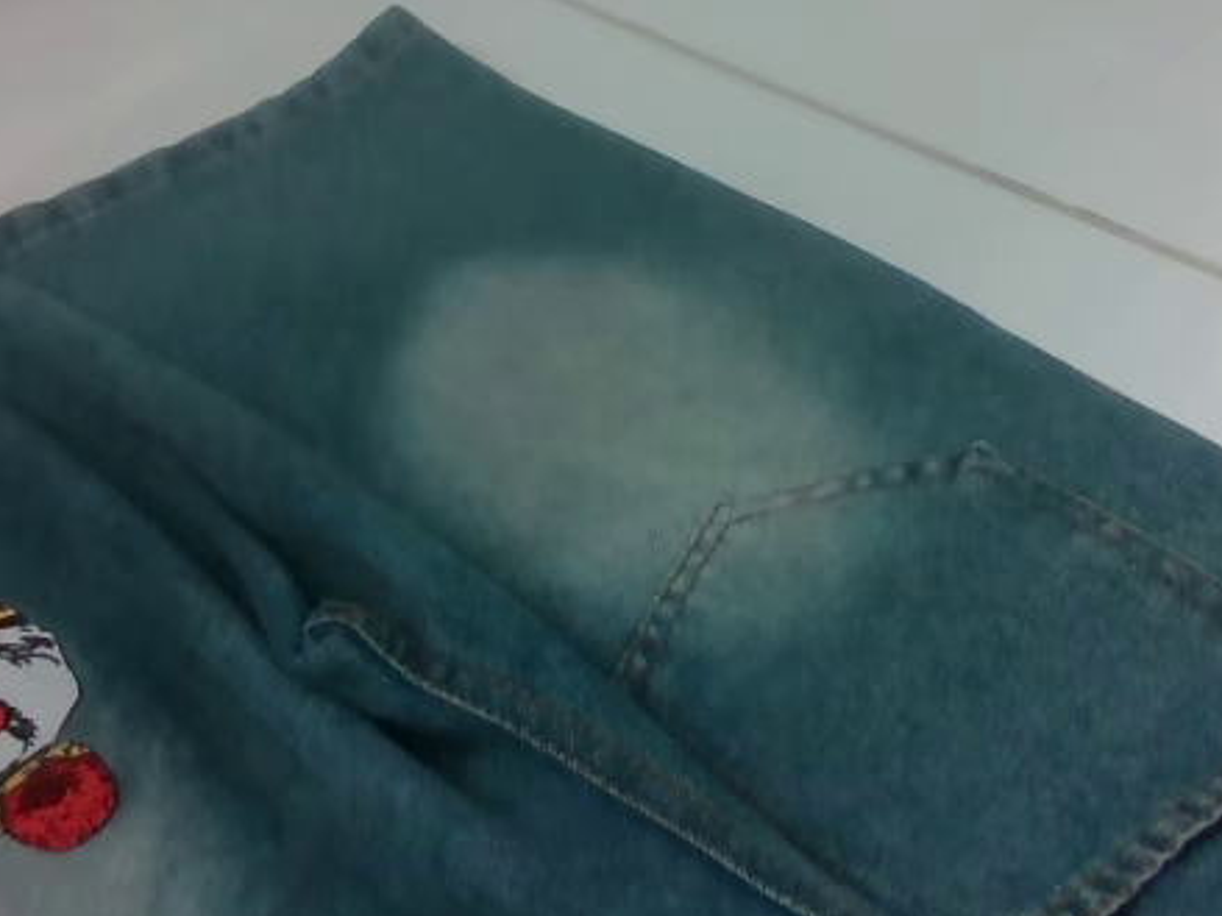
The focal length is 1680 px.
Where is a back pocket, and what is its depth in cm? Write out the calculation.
Position in the image: (978, 691)
Edge pixels: (708, 521), (1198, 836)
Size in the image = √((1198 - 708)² + (836 - 521)²) = 583 px
Actual size ≈ 12.8 cm
Depth = focal length × actual size / size in the image = 1680 × 12.8 / 583 = 36.9 cm
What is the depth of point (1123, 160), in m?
0.47
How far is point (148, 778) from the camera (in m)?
0.36
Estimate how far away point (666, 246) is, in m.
0.47
